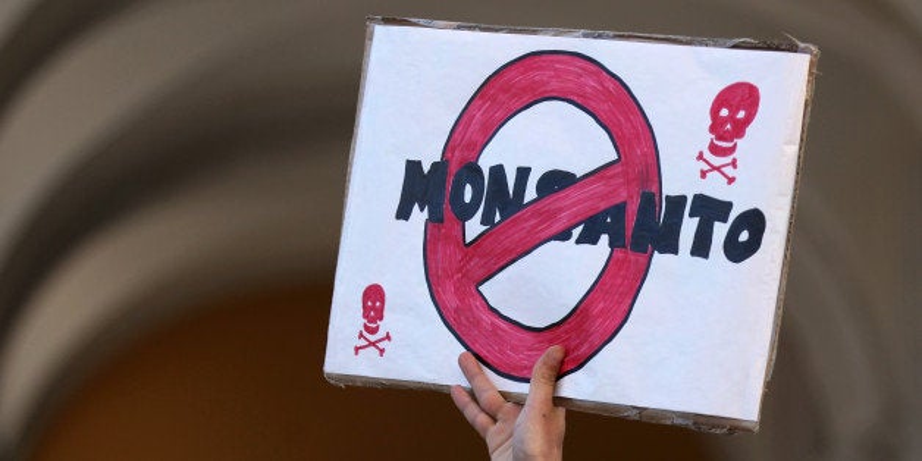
How long is the red prohibition symbol in reality?
1) 0.46 m 2) 0.19 m 3) 0.30 m 4) 0.13 m
Answer: 3) 0.30 m
Before I do anything, I need to know how wide the red prohibition symbol is.
1) 0.19 m 2) 0.79 m 3) 0.39 m 4) 0.10 m
Answer: 1) 0.19 m
The word monsanto, length end to end?
1) 0.33 m 2) 0.18 m
Answer: 1) 0.33 m
Please estimate how far the word monsanto at <592, 228> lies from the red prohibition symbol at <545, 216>.
Answer: 0.04 m
In this picture, how far from the camera is the word monsanto?
1) 0.70 m 2) 0.16 m 3) 1.49 m 4) 0.33 m
Answer: 3) 1.49 m
